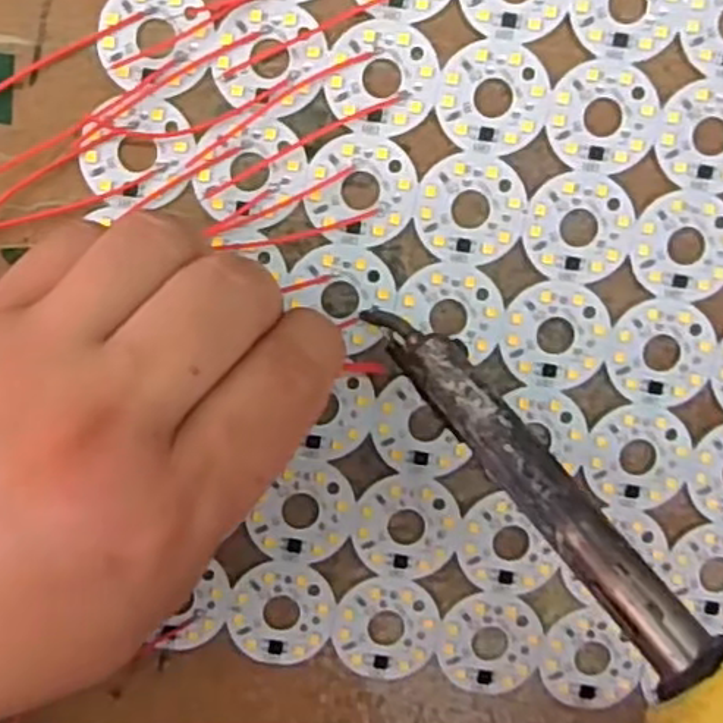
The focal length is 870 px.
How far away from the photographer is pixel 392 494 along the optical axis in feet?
0.859

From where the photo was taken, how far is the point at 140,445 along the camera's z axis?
0.168 m

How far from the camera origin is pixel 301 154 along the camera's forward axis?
0.231 metres

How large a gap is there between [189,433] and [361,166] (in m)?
0.097

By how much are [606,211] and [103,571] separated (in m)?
0.164

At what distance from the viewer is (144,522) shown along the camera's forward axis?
0.546 feet

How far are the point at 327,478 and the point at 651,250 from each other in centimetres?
11.0

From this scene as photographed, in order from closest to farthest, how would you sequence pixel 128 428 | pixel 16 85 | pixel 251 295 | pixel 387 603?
pixel 128 428, pixel 251 295, pixel 16 85, pixel 387 603

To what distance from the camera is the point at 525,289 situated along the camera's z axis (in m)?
0.253

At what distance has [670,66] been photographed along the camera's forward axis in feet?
0.796

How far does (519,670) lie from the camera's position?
0.282 metres

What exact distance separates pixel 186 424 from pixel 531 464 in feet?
0.264

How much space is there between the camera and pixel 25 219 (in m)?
0.221

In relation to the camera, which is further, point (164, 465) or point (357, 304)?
point (357, 304)

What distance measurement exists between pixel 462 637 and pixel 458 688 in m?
0.016

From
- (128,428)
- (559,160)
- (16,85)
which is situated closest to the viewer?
(128,428)

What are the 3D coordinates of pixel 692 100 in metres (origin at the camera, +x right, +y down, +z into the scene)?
(0.089, -0.072, 0.246)

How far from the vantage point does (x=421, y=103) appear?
0.232 metres

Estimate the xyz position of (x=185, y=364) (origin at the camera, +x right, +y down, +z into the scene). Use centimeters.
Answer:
(-3.6, 0.0, 17.5)

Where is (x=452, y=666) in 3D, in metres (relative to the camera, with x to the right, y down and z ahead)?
(0.024, 0.086, 0.278)

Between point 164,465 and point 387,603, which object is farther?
point 387,603

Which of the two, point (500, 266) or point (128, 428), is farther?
point (500, 266)

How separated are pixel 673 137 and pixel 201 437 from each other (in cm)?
15.8
